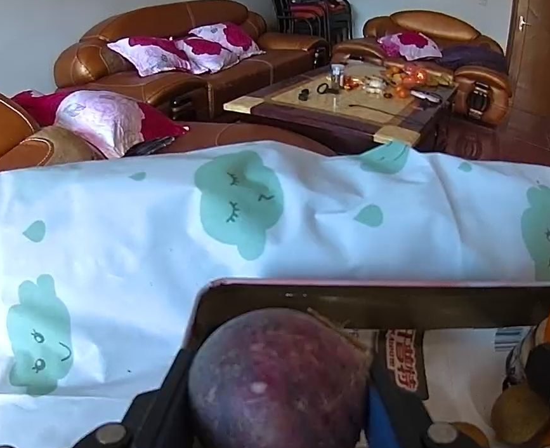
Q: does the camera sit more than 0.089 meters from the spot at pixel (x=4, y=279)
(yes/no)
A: Yes
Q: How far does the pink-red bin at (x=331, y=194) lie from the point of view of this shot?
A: I don't see the pink-red bin anywhere in the frame.
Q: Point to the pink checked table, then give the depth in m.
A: I can't spot any pink checked table.
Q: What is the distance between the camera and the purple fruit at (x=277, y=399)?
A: Around 0.079 meters
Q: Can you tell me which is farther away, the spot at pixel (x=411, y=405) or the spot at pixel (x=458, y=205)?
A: The spot at pixel (x=458, y=205)
